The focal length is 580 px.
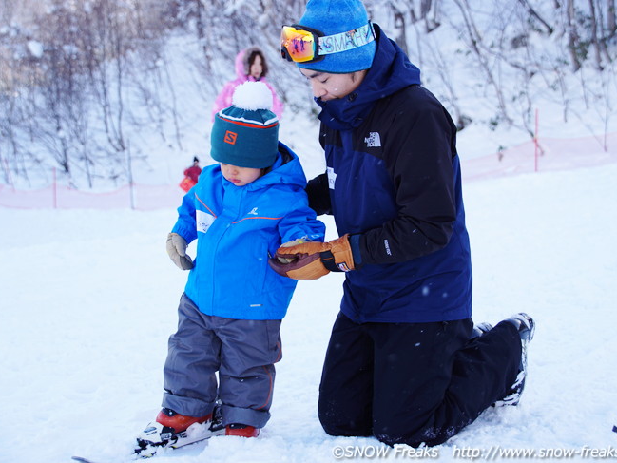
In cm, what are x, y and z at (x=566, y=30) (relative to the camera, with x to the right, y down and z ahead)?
(523, -407, 1171)

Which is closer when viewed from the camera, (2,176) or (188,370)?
(188,370)

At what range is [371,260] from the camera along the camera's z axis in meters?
2.00

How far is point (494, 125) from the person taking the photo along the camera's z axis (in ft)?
37.9

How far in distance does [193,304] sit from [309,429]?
27.2 inches

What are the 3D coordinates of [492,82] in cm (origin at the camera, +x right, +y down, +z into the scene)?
(377, -305, 1181)

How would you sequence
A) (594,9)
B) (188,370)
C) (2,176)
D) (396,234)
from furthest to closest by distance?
(2,176) > (594,9) > (188,370) > (396,234)

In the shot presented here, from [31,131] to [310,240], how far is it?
15.7m

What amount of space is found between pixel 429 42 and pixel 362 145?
12.8 meters

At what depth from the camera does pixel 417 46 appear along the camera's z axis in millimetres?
13637

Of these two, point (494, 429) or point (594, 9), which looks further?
point (594, 9)

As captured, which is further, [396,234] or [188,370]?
[188,370]

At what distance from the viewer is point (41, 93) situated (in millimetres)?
16146

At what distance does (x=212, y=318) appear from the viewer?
2292 mm

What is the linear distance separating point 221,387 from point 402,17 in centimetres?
1265

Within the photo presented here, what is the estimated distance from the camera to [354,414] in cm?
227

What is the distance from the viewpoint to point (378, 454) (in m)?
1.85

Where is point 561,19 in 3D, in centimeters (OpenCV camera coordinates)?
(525, -440, 1197)

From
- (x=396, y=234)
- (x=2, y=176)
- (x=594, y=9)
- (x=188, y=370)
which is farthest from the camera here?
(x=2, y=176)

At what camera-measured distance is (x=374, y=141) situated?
207 centimetres

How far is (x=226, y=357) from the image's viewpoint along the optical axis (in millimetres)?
2295

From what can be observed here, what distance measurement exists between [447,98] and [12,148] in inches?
453

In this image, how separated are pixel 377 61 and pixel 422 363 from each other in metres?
1.10
